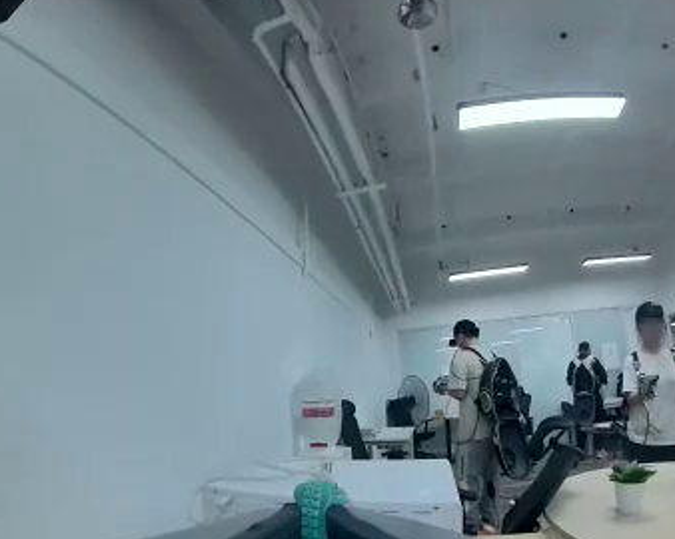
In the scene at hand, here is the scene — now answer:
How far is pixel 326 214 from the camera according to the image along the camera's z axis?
11.154ft

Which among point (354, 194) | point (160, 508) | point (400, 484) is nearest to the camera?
point (400, 484)

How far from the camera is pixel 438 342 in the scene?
17.435 ft

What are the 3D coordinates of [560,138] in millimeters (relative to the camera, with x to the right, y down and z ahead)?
(2528, -1639, 3166)

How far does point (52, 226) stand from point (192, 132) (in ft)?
2.983

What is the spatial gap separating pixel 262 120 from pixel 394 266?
2.407 meters

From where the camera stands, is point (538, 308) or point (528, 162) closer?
point (528, 162)

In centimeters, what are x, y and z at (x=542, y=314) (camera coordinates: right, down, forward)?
(364.5, 61.1, 488.2)

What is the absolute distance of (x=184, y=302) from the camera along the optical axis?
3.576 ft

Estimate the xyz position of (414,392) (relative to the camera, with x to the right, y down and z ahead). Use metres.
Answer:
(1.296, 1.949, 4.589)

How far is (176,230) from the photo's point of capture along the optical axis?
1.150 metres

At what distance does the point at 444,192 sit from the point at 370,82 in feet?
6.644

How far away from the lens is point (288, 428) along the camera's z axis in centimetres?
160.7

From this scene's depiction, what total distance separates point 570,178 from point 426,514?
16.021 ft

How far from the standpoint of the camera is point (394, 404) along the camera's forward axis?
4770mm

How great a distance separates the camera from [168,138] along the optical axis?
3.977ft

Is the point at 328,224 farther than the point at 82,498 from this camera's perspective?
Yes

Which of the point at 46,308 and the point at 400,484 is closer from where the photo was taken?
the point at 400,484

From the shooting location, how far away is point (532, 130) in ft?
10.259

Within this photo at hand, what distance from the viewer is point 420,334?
5468 mm

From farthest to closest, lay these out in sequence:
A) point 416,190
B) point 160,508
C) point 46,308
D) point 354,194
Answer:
point 416,190 → point 354,194 → point 160,508 → point 46,308

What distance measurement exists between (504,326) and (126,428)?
5704mm

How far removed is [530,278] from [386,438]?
4174 mm
